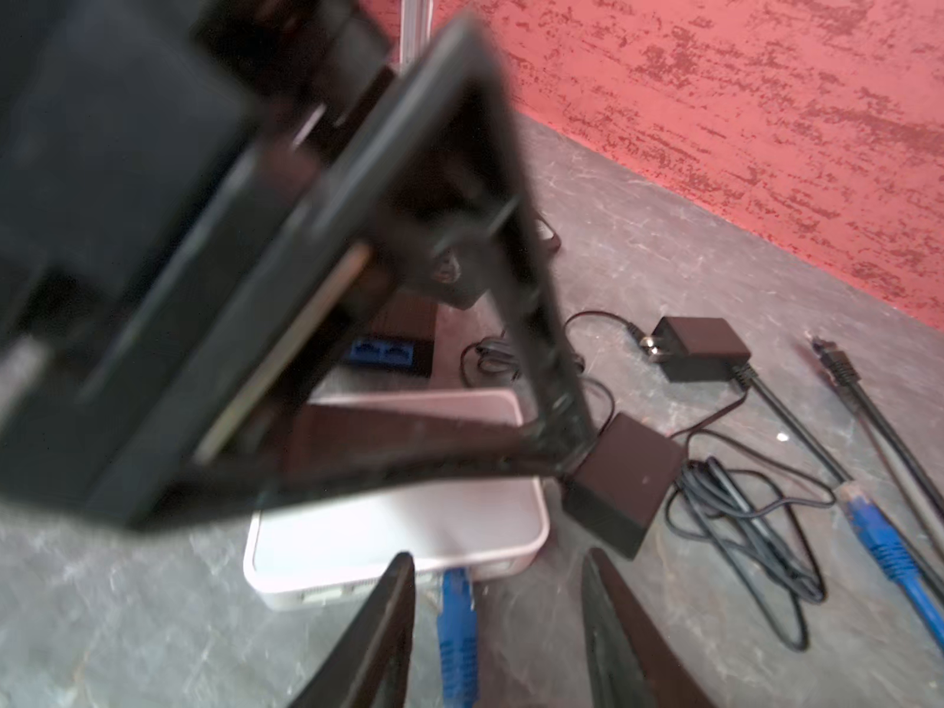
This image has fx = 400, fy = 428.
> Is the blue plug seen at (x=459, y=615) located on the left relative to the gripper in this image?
yes
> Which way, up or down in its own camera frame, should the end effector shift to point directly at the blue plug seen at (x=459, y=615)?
down
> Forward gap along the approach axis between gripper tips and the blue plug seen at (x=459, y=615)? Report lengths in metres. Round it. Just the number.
0.02
